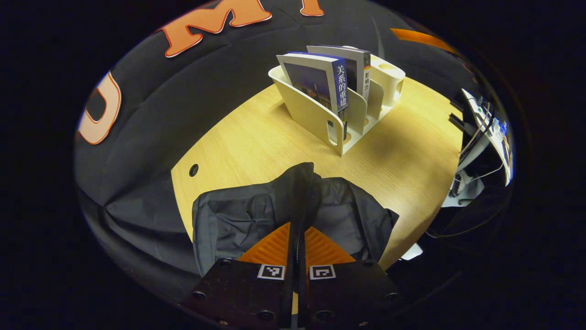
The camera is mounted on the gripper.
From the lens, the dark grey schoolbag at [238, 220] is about 12 inches away.
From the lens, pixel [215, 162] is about 18 inches away.
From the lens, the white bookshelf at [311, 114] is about 12 inches away.
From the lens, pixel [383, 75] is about 11 inches away.
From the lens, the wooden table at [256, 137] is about 18 inches away.
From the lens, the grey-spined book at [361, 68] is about 8 inches away.
